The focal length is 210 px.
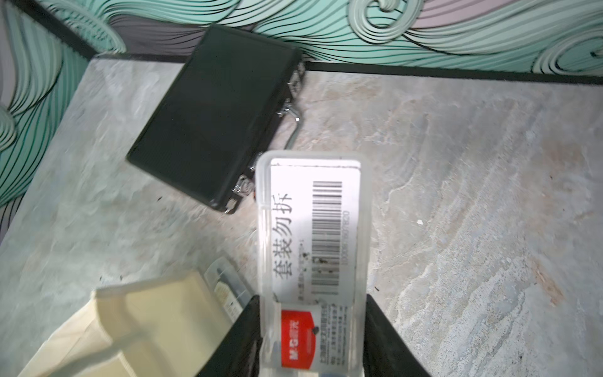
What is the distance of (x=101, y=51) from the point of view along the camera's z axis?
0.577 metres

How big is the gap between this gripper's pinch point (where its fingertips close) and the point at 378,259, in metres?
0.266

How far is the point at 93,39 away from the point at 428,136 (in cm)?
84.0

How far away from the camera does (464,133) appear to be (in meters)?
0.367

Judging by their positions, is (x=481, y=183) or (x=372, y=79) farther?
(x=372, y=79)

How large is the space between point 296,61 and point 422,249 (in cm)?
36.1

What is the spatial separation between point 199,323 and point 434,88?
52.6cm

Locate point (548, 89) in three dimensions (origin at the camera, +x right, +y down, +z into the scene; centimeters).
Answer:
(42.8, -16.0, 37.1)

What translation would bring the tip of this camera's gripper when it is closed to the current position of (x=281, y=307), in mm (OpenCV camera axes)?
(-10, -8, -15)

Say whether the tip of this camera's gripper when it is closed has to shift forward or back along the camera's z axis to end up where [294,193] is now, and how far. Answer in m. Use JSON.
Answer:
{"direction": "back", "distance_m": 0.019}

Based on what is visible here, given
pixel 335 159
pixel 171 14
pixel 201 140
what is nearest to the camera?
pixel 335 159

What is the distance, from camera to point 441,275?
314mm

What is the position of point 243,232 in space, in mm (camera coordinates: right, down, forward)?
(-107, 74, 366)

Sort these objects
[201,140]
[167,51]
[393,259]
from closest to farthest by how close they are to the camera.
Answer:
[393,259]
[201,140]
[167,51]

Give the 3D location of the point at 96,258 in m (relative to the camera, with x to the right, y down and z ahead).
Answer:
(-0.387, 0.124, 0.391)

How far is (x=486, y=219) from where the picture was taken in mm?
327

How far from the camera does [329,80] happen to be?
0.427 m

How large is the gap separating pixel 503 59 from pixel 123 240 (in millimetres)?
763

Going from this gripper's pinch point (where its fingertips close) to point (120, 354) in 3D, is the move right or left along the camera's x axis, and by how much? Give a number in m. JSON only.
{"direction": "left", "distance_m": 0.168}

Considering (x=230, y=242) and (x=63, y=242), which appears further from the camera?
(x=63, y=242)

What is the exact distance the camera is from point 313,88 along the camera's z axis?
0.427 metres

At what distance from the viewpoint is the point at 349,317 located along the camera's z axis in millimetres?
80

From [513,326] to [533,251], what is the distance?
4.09 inches

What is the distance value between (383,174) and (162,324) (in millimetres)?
364

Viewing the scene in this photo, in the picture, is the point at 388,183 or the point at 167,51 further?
the point at 167,51

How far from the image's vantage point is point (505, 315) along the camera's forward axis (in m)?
0.291

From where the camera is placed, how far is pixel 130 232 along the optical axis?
0.396 m
